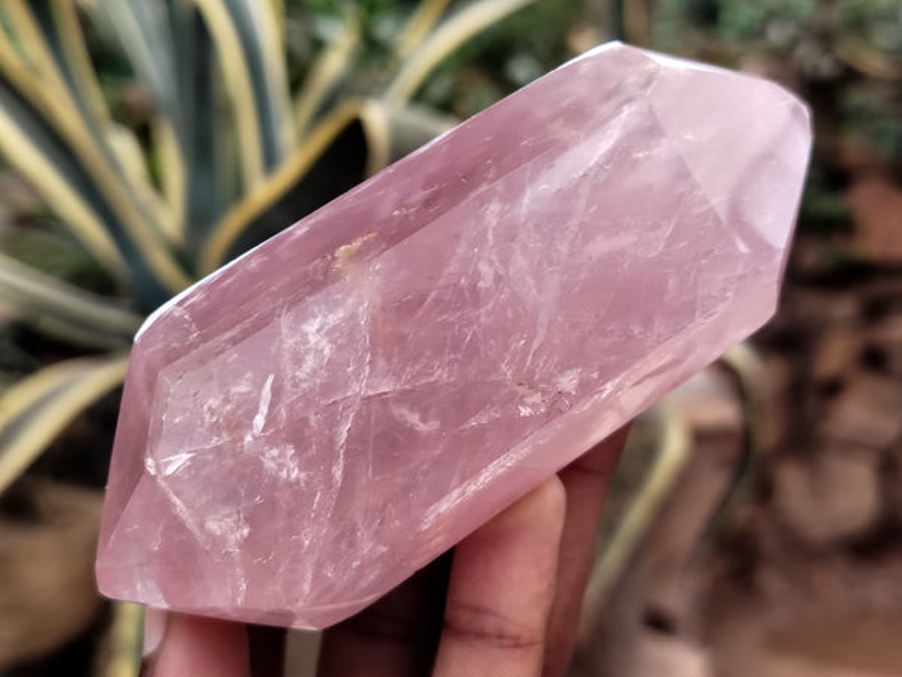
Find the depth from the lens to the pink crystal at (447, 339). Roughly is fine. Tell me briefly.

Maybe 192 millimeters.

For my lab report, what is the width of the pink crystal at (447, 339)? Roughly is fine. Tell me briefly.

51 millimeters

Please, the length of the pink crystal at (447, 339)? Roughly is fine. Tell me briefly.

It comes to about 125 millimeters.

